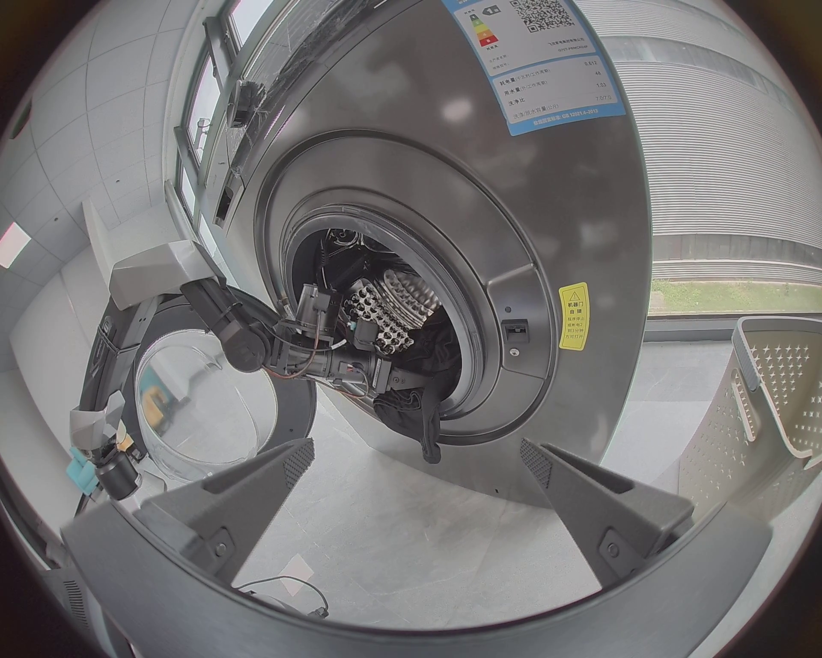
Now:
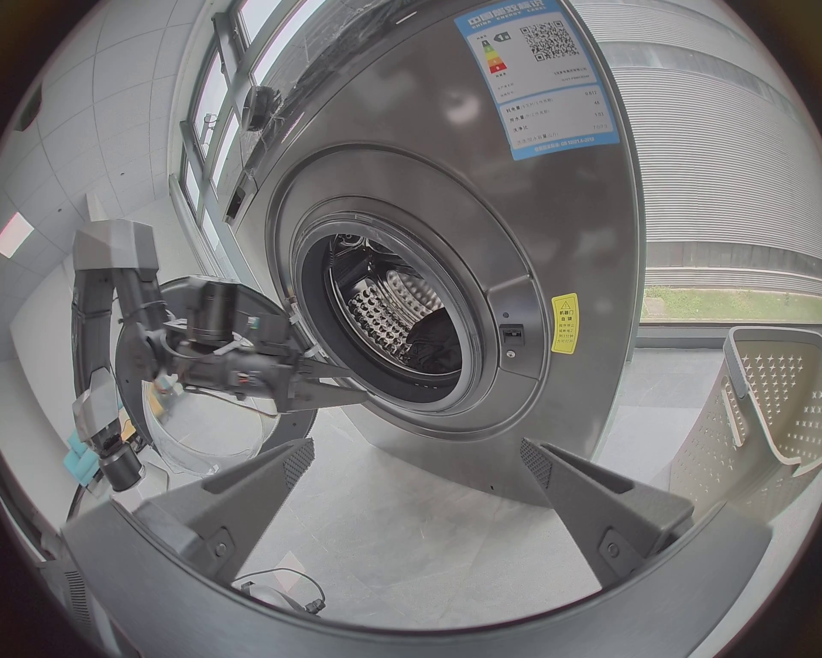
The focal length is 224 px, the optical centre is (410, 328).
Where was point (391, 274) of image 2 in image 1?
[387, 273]
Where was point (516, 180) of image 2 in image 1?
[516, 159]
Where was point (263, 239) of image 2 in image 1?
[254, 239]
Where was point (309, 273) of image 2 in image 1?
[301, 273]
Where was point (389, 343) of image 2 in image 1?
[387, 344]
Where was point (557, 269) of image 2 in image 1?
[563, 256]
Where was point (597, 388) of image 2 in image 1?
[608, 386]
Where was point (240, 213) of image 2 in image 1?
[230, 214]
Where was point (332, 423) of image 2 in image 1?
[332, 425]
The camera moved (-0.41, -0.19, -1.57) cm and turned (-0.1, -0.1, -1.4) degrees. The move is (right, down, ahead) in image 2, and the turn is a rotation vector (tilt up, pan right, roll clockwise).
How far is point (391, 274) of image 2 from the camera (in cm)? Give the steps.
Match in image 1: (387, 273)
Lens distortion: small
Corrected for the turn = (387, 273) rotated by (0.1, 0.1, 1.4) degrees = (389, 272)
Disparity in x = 389 − 391 = -2 px, too small to triangulate
Estimated depth ≈ 61.2 cm
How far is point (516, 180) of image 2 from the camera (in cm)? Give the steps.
Match in image 1: (516, 159)
Lens distortion: too large to triangulate
Estimated depth ≈ 11.6 cm
